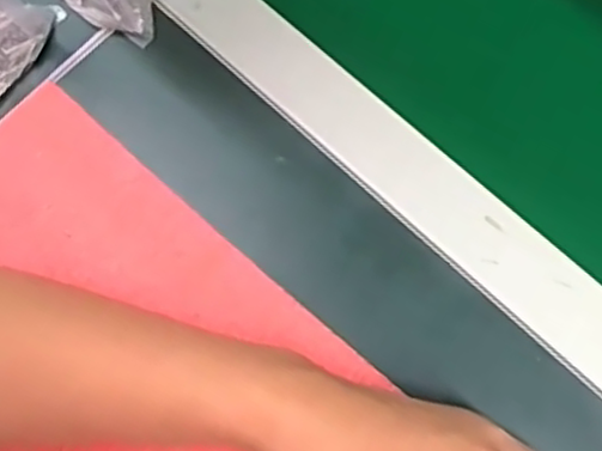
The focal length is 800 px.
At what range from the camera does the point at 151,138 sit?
0.436 meters

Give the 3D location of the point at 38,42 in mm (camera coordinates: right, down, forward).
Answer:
(-142, -99, 429)

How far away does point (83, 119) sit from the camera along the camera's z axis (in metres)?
0.414

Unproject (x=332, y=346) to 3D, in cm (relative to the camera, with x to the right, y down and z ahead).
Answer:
(1.5, 5.6, 38.3)

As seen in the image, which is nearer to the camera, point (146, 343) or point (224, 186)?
point (146, 343)

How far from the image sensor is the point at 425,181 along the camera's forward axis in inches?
15.96

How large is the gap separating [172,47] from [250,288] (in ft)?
0.475

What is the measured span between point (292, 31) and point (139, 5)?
0.083 metres

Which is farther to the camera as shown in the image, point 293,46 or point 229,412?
point 293,46

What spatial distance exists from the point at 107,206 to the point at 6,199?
0.051 meters

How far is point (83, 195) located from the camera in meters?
0.405

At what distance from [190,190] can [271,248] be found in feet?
0.177

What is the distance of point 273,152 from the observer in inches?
16.52

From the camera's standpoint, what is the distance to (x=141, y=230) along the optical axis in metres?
0.403

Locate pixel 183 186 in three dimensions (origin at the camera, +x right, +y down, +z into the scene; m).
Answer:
(-0.062, -0.022, 0.425)

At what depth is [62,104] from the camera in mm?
417

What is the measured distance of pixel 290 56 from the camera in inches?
16.62

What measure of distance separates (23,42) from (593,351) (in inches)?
13.06

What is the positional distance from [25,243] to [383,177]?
0.181 meters

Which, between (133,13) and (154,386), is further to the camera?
(133,13)

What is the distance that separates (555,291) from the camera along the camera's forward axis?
0.393 meters
